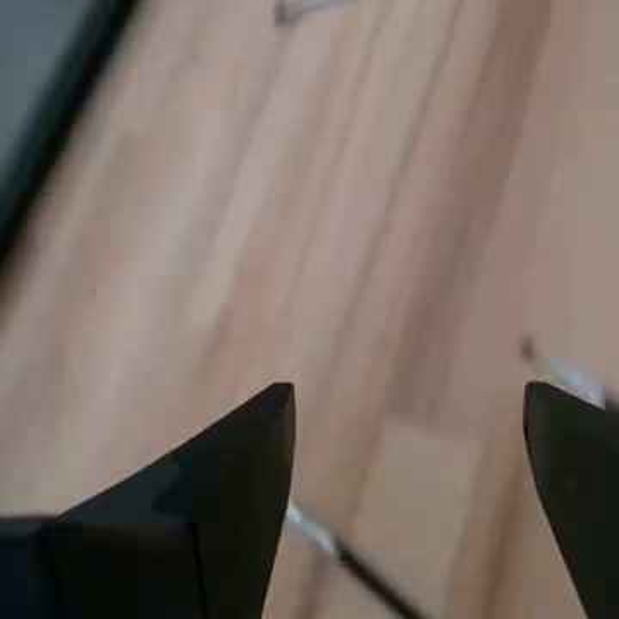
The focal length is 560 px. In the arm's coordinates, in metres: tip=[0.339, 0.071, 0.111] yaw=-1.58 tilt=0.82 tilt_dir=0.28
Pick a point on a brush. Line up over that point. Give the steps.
Brush: at (332, 549)
Where the gripper would land: (480, 488)
Error right in the image: about -0.060 m
Error up in the image: about -0.021 m
Image right, in the arm's axes = (cos(yaw), sin(yaw)) = (cos(-1.58), sin(-1.58)) = (-0.009, -1.000)
Image up, in the arm's axes = (-sin(yaw), cos(yaw)) = (1.000, -0.009)
Move = error right * image right + error up * image up = -0.060 * (-0.009, -1.000) + (-0.021) * (1.000, -0.009) = (-0.020, 0.060) m
New position = tip + move = (0.339, 0.071) + (-0.020, 0.060) = (0.319, 0.131) m
Distance to move = sqrt((-0.020)^2 + 0.060^2) = 0.063 m
Lined up before the move (within 0.02 m)? 0.063 >= 0.02, so no
